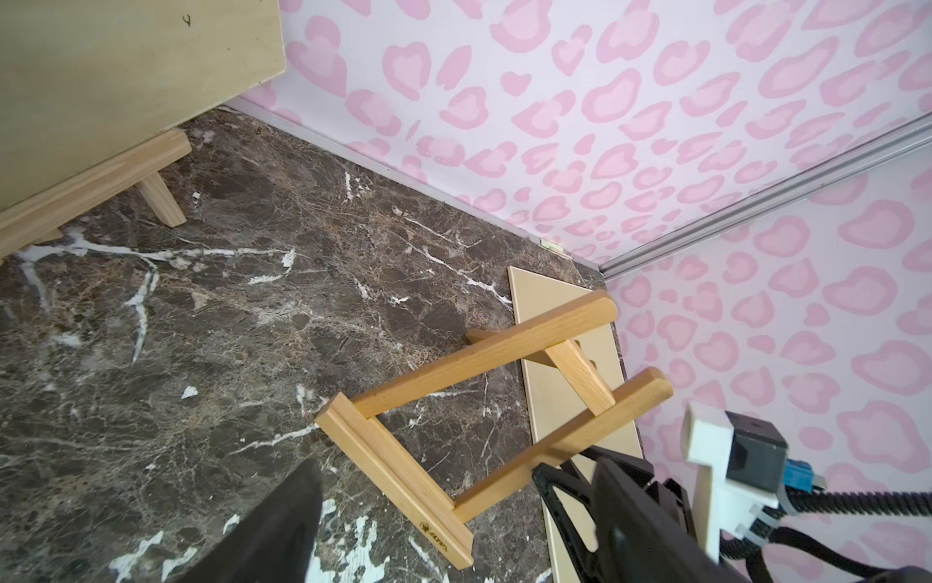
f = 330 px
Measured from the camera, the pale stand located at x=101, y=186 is 20.7 centimeters away.
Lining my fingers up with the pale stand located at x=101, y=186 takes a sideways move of 22.5 centimeters left.
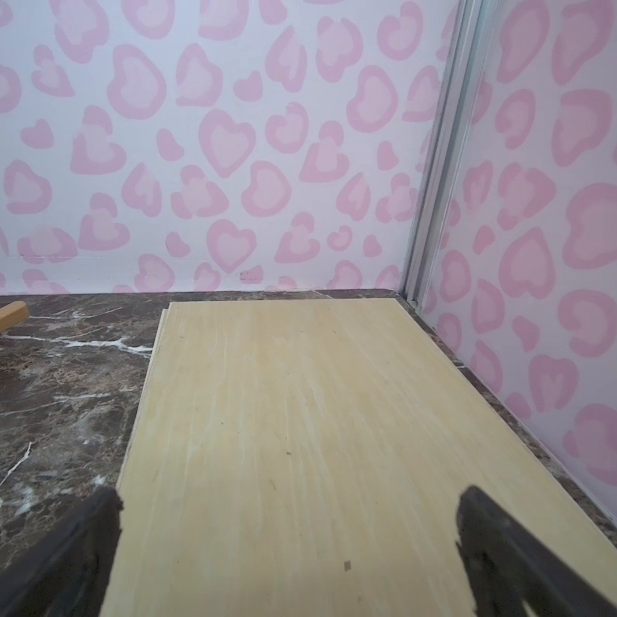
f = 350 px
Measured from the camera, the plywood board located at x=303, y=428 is 27.5 centimeters away.
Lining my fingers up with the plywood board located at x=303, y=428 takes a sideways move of 1.3 centimeters right.
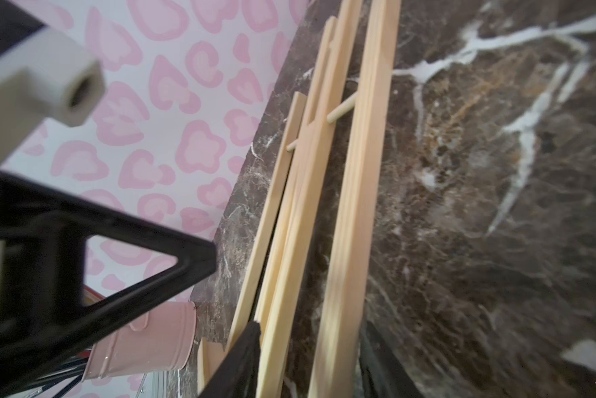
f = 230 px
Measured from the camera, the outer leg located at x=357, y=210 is 10.0 centimeters away.
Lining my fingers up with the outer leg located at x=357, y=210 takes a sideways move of 2.1 centimeters right.
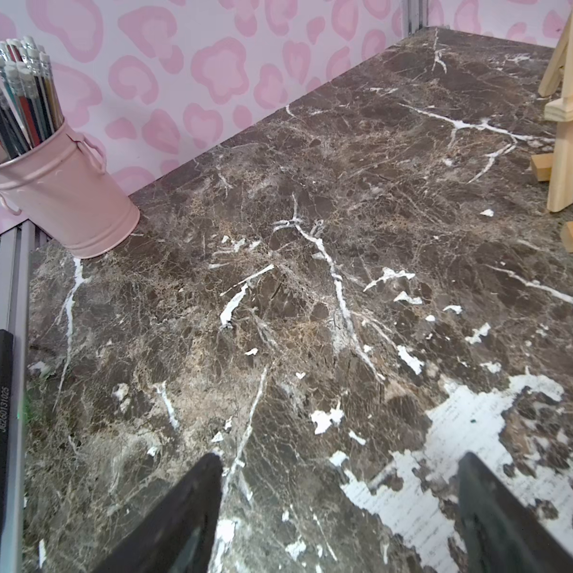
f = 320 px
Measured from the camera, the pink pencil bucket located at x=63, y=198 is 32.8 centimeters away.
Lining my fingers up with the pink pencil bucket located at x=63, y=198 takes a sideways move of 28.2 centimeters left.
